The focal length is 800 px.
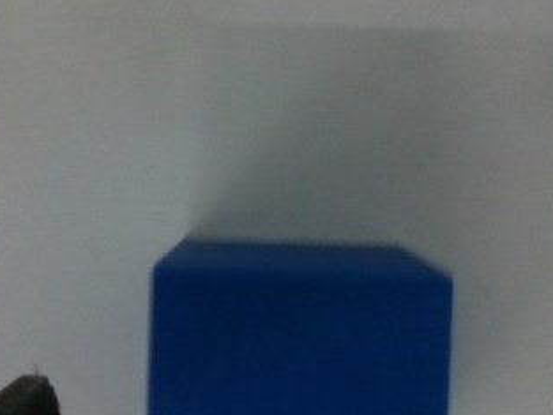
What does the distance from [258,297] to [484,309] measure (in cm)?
7.0

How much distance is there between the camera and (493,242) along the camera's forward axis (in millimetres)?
175

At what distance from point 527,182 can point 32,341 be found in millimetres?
112

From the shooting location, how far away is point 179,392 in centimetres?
12.4

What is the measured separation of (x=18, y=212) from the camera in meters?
0.170

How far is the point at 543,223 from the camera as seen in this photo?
17.5cm

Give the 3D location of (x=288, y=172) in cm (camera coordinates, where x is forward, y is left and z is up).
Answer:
(17.2, -0.3, 0.8)

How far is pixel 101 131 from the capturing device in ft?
0.559

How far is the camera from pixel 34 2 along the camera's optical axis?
0.558ft

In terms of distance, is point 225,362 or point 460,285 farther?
point 460,285

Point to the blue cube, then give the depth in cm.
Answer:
[301,389], 12.4 cm

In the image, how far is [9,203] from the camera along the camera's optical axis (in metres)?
0.170

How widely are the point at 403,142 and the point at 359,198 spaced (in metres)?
0.015

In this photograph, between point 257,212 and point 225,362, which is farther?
point 257,212

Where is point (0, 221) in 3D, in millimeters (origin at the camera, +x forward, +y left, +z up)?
(170, 59, -3)

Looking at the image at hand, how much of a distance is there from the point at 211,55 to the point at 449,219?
0.205 ft

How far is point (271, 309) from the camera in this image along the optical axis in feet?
0.407

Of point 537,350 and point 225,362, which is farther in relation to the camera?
point 537,350
